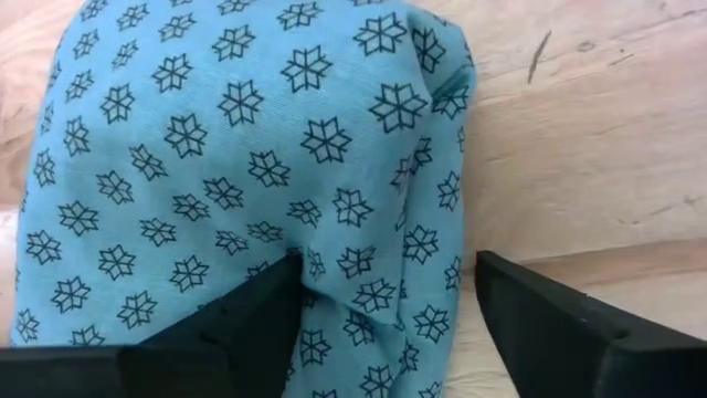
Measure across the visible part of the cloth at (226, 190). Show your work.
True size ≈ 12.2 cm
Opposite edges: (28, 176), (462, 207)
Size in the image = √((462 - 28)² + (207 - 176)²) = 435 px
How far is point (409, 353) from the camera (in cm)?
9.9
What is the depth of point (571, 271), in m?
0.09
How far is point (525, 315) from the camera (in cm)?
8.0
